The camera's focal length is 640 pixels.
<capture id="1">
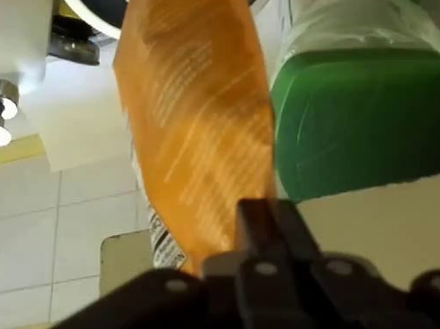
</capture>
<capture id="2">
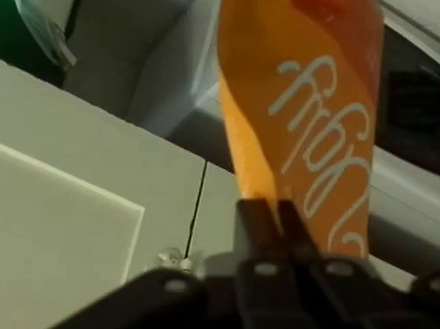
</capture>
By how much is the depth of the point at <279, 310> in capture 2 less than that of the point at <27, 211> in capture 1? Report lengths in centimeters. 68.6 centimeters
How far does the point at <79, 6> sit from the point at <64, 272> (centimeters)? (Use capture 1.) ~43.4 centimeters
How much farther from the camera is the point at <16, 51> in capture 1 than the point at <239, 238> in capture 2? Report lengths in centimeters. 38.4 centimeters
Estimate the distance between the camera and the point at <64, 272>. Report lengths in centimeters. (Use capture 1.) ~72.9 centimeters
